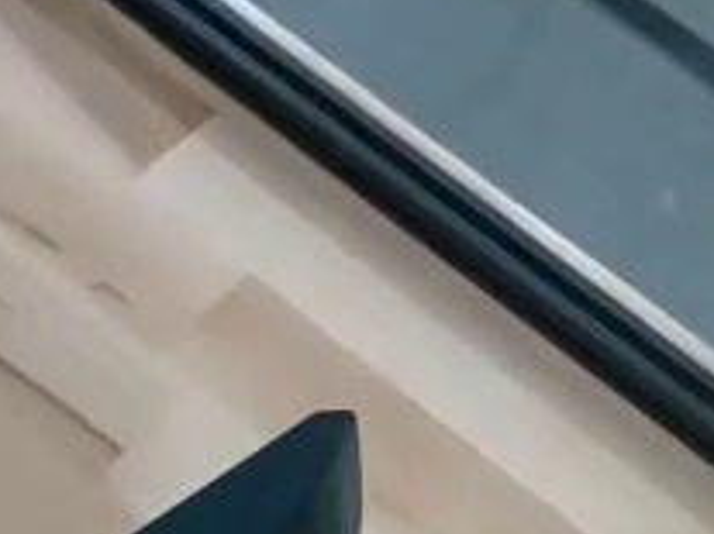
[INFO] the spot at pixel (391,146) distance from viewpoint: 16.7 inches
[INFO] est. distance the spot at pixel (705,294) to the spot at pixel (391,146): 46.4 inches
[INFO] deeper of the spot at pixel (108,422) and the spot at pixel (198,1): the spot at pixel (198,1)
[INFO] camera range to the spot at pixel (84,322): 15.0 inches
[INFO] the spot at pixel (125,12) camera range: 17.6 inches
